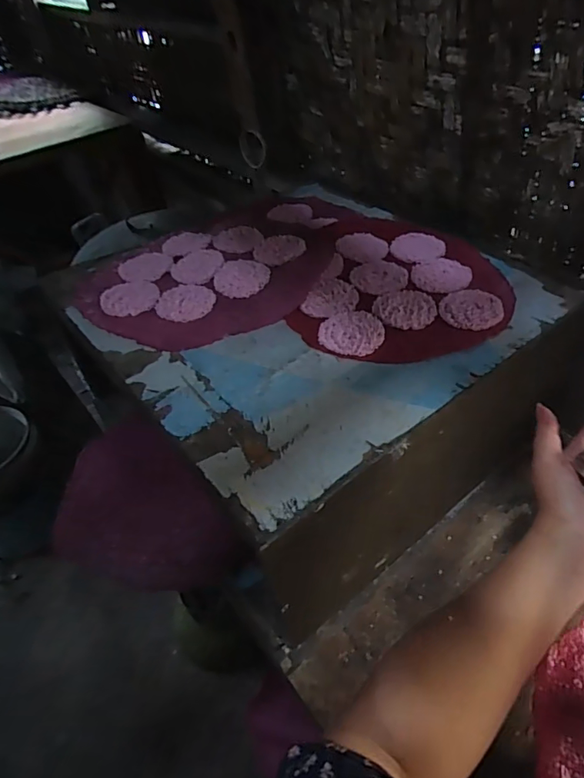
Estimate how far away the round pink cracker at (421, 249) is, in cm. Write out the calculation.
Edge pixels: (389, 248), (446, 248)
Actual span ≈ 8.7 cm
Span in the image = 446 − 389 = 57 px
Focal length ≈ 500 px
Depth = focal length × actual span ÷ span in the image = 500 × 8.7 ÷ 57 = 76.3 cm
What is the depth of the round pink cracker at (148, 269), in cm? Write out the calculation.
Edge pixels: (117, 267), (169, 267)
Actual span ≈ 8.0 cm
Span in the image = 169 − 117 = 52 px
Depth = focal length × actual span ÷ span in the image = 500 × 8.0 ÷ 52 = 76.9 cm
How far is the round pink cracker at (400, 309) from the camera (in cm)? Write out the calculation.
Edge pixels: (371, 309), (437, 309)
Actual span ≈ 8.6 cm
Span in the image = 437 − 371 = 66 px
Depth = focal length × actual span ÷ span in the image = 500 × 8.6 ÷ 66 = 65.2 cm
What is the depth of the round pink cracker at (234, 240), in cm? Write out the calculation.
Edge pixels: (213, 246), (262, 234)
Actual span ≈ 7.9 cm
Span in the image = √((262 − 213)² + (246 − 234)²) = 50 px
Depth = focal length × actual span ÷ span in the image = 500 × 7.9 ÷ 50 = 79.0 cm
